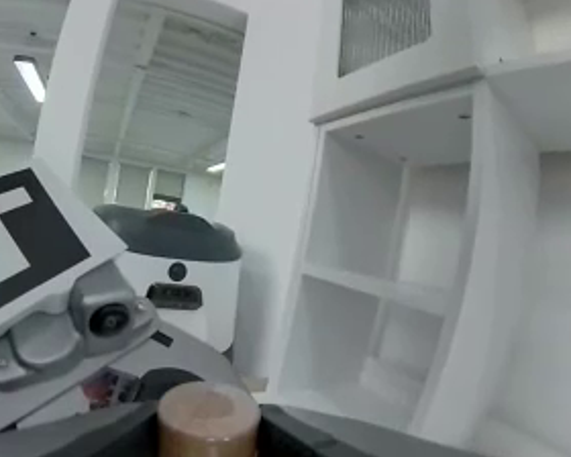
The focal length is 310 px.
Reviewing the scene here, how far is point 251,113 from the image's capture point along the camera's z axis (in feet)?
4.758

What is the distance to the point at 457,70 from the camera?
12.91 inches

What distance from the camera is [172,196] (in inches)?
207.07

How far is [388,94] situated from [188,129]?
445.4cm

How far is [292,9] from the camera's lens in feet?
4.066

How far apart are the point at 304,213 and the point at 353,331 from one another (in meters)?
0.262

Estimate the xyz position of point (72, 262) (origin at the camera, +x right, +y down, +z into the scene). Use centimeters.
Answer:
(-8.2, 1.2, 10.0)

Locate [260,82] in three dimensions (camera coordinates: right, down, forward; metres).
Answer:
(-0.101, -0.697, 1.419)

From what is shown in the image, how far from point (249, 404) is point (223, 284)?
2.682 feet

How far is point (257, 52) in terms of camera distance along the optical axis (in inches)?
59.10

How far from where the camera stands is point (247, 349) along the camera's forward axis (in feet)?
3.732

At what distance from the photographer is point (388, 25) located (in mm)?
424

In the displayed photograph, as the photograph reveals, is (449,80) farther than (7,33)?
No

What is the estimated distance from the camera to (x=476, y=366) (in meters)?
0.362

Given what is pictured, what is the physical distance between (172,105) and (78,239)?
399.6 cm

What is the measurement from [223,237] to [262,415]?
2.737 ft

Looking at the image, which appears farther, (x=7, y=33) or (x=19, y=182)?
(x=7, y=33)

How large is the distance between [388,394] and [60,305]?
0.650m

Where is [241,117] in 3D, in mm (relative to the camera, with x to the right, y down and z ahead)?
(-212, -582, 1563)

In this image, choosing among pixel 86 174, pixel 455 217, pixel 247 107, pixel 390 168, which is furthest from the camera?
pixel 86 174

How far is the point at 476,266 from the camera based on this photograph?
1.049ft

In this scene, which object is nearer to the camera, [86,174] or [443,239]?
[443,239]

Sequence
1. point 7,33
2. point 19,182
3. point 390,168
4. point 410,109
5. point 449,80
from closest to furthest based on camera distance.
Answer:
point 19,182 → point 449,80 → point 410,109 → point 390,168 → point 7,33
